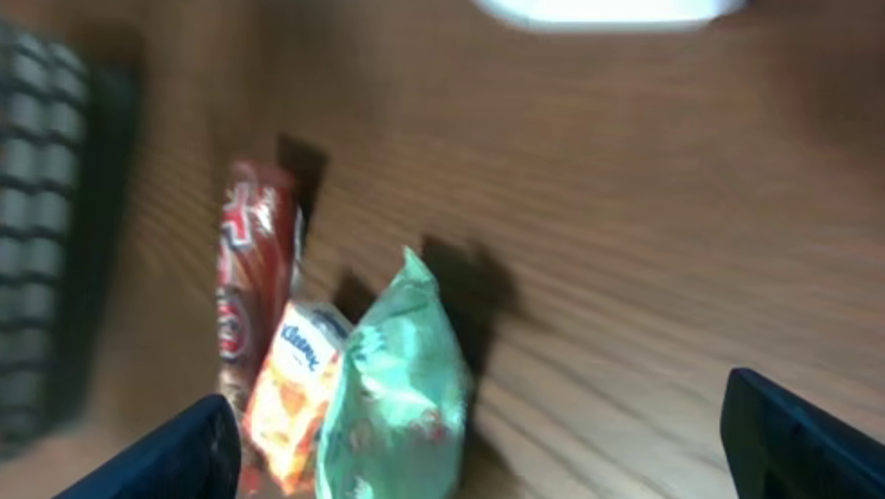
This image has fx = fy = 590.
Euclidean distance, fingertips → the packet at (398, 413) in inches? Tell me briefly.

Looks like 5.1 inches.

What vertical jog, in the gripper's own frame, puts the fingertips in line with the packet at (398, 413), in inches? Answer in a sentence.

Shift 3.3 inches down.

